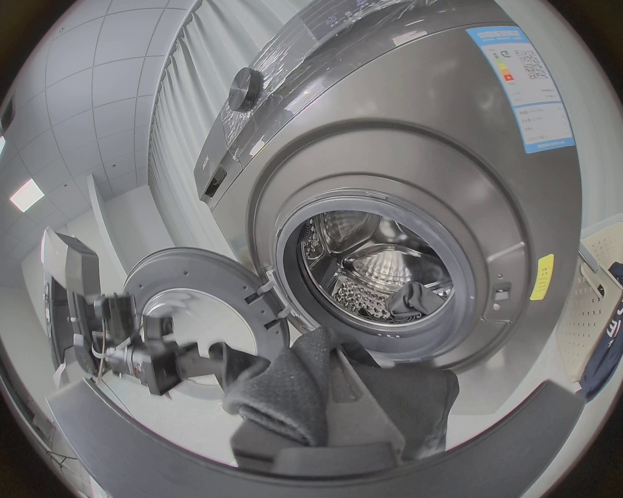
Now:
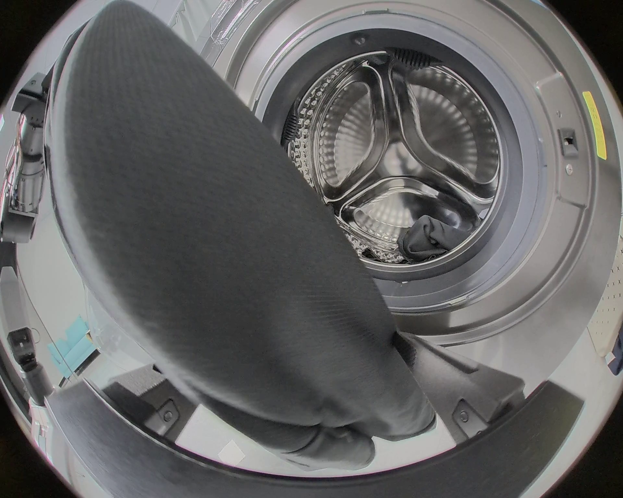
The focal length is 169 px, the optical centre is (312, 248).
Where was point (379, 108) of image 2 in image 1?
hidden
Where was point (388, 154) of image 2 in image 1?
[381, 224]
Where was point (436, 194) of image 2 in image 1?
[420, 254]
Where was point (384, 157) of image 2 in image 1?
[378, 226]
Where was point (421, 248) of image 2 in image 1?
[401, 311]
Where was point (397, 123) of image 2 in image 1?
hidden
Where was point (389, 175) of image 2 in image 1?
[381, 240]
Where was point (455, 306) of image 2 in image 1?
[414, 361]
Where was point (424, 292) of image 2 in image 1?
[396, 350]
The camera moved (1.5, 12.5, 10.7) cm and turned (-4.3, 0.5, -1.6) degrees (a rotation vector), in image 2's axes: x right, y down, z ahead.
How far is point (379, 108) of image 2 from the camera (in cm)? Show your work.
In image 1: hidden, so can't triangulate
Depth ≈ 30.1 cm
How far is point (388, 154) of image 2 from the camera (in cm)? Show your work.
In image 1: (381, 224)
Lens distortion: too large to triangulate
Depth ≈ 34.7 cm
